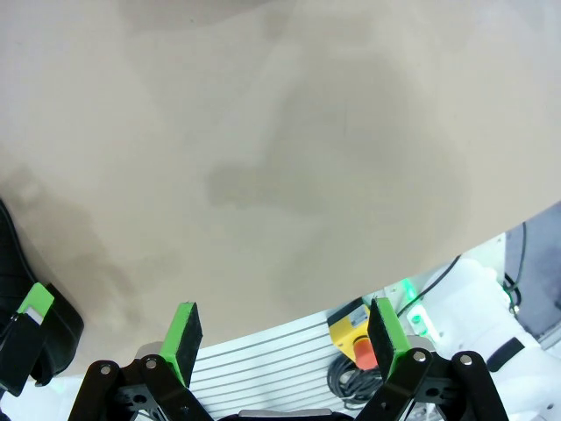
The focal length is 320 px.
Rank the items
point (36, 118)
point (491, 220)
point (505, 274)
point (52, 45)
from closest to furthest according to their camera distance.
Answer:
point (52, 45) < point (36, 118) < point (491, 220) < point (505, 274)

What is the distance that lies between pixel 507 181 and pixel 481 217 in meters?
0.050

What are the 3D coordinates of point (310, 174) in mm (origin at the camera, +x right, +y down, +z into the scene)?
(25, -35, 261)

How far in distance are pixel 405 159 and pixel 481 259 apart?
1.064ft

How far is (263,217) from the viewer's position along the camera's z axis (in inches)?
10.82

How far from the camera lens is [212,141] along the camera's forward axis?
0.243m

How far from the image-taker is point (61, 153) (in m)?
0.234

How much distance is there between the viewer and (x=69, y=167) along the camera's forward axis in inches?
9.47

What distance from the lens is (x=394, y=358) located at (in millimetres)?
94

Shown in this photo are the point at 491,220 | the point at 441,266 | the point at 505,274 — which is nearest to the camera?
the point at 491,220

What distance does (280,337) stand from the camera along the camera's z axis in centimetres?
52.7

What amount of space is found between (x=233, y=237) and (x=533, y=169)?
0.331 metres

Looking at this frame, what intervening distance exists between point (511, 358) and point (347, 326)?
25.3cm

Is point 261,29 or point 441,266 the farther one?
point 441,266

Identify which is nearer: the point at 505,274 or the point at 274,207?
the point at 274,207

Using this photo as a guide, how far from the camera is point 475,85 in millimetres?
231

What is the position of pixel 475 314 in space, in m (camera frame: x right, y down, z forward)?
(0.281, 0.141, 0.383)

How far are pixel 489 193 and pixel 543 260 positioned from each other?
4.967 ft

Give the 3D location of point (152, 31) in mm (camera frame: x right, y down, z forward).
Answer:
(-98, -142, 201)

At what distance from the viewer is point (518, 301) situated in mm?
484

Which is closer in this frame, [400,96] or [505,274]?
[400,96]

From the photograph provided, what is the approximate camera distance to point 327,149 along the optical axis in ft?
0.828

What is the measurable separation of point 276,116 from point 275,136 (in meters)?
0.016
